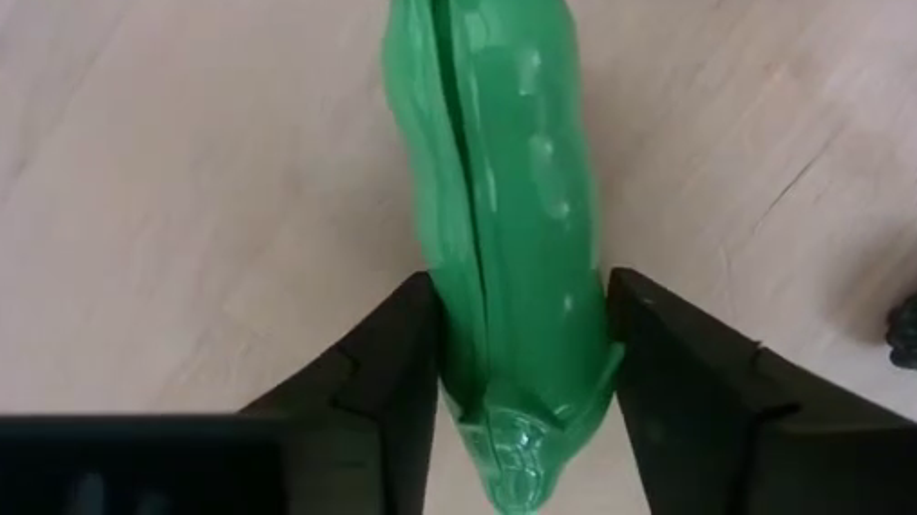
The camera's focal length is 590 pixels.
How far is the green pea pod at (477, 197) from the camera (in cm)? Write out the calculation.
True size ≈ 2.5 cm
Endpoints: (416, 207), (589, 181)
Size in pixels = √((589 − 416)² + (207 − 181)²) = 175 px
Depth = focal length × true size ÷ size in pixels = 590 × 2.5 ÷ 175 = 8.4 cm
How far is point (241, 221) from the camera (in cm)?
10.8
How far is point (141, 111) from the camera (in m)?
0.105
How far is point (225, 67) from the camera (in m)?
0.104
